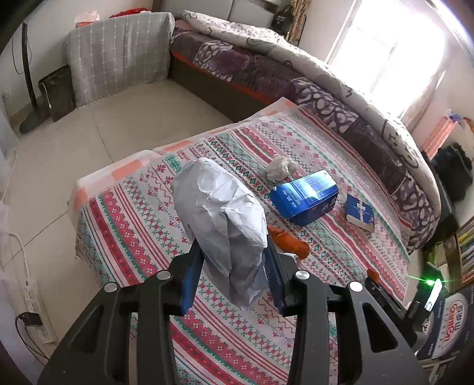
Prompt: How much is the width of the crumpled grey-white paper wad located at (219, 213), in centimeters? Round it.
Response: approx. 4 centimeters

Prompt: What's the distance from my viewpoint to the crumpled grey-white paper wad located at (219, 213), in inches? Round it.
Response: approx. 4 inches

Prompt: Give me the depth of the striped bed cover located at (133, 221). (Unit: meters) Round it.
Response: approx. 0.23 meters

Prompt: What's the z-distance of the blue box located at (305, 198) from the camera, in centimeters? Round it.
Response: approx. 28 centimeters

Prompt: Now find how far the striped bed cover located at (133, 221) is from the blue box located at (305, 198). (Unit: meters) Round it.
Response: approx. 0.26 meters

